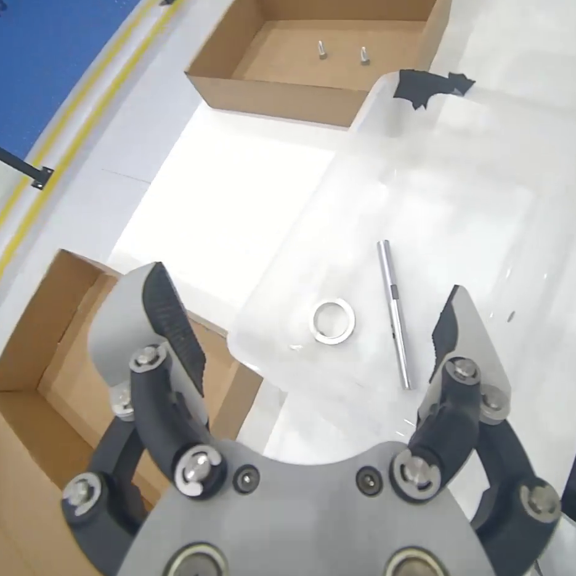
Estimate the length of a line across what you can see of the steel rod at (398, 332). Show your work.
Real size ≈ 14.9 cm
Edges: (382, 240), (409, 389)
Size in the image = sqrt((409 - 382)^2 + (389 - 240)^2) = 151 px
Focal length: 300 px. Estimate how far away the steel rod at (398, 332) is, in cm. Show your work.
Depth = focal length * real size / size in the image = 300 * 14.9 / 151 = 29.6 cm
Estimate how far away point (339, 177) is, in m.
0.339
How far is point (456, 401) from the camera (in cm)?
7.5
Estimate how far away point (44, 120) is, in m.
1.430
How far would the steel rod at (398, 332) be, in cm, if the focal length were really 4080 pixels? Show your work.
Depth = focal length * real size / size in the image = 4080 * 14.9 / 151 = 402.6 cm
